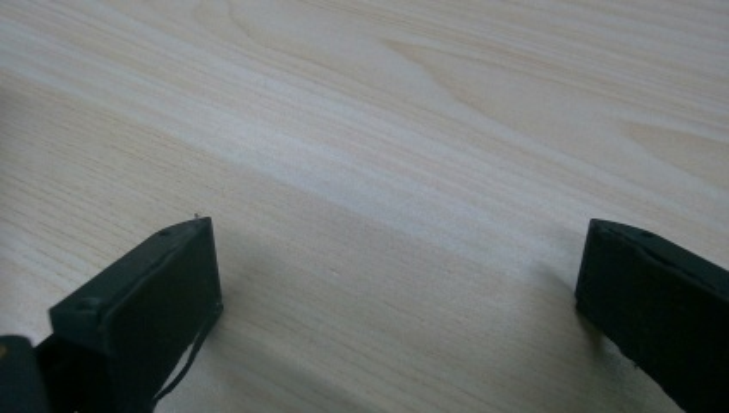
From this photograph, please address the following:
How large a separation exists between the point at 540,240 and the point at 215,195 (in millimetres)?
94

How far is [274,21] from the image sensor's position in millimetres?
146

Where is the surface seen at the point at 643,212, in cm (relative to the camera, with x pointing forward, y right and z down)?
(10.8, 8.1, 0.2)

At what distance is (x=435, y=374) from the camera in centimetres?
8.8

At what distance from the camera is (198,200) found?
110 mm

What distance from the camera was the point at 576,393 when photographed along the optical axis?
86 mm

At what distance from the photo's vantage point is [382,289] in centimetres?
9.8

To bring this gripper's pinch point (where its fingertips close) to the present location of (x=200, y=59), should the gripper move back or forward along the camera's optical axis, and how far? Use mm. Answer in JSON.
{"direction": "forward", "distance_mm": 24}

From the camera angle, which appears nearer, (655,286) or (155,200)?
(655,286)

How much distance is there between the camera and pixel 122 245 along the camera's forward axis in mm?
103

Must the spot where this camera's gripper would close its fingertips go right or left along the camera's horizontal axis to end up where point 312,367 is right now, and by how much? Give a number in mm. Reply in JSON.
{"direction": "left", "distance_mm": 21}

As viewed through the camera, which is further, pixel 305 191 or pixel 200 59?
pixel 200 59

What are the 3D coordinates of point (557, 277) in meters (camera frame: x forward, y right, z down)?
(0.099, 0.052, 0.019)

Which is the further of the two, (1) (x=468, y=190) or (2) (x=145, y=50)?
(2) (x=145, y=50)

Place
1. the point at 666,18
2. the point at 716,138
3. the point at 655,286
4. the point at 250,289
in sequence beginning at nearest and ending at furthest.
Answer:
the point at 655,286 → the point at 250,289 → the point at 716,138 → the point at 666,18

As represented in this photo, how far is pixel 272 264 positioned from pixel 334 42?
0.288 feet

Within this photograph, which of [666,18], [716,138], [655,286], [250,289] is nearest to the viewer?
[655,286]

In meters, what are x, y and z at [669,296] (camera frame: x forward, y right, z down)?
(0.063, 0.052, 0.015)

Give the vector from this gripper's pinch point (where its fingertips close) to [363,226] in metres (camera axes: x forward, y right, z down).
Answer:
(-0.007, -0.009, -0.001)

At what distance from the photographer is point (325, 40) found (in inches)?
5.53

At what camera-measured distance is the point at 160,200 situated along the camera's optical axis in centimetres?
11.0

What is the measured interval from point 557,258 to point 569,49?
0.085 meters

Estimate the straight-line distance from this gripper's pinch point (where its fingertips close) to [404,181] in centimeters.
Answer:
1.4

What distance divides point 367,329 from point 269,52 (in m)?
0.105

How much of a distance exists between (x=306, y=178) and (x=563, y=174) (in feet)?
0.256

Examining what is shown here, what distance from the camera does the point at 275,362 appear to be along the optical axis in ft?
0.293

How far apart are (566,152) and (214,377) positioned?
0.119 meters
